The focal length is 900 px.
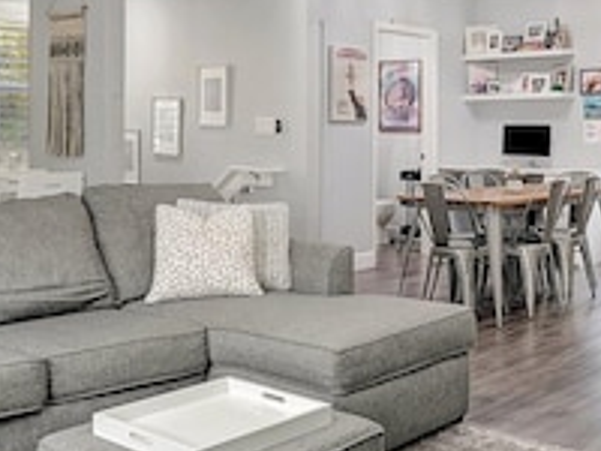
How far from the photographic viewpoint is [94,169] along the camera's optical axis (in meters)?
5.77

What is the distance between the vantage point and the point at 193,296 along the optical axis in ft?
12.5

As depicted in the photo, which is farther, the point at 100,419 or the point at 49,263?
the point at 49,263

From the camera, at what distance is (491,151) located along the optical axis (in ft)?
28.1

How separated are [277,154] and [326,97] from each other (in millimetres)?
1296

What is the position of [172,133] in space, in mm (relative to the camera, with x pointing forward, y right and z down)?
(7230, -948, -737)

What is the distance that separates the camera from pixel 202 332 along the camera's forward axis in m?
3.41

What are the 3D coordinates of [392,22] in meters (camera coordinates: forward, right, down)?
(7.66, 0.81, -1.77)

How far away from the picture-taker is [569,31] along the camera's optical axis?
775 centimetres

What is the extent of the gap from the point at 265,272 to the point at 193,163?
10.3ft

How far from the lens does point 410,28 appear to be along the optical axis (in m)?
7.79

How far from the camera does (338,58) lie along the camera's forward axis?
7.21 metres

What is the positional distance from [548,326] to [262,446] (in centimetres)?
334

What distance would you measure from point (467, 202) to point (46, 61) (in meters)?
2.82

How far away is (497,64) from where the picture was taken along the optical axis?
8332 mm

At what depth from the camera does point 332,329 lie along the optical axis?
128 inches

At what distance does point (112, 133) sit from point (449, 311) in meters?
2.86

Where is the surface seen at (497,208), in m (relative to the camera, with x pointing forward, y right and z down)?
(5.40, 1.22, -0.10)

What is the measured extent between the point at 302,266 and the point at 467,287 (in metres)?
1.71
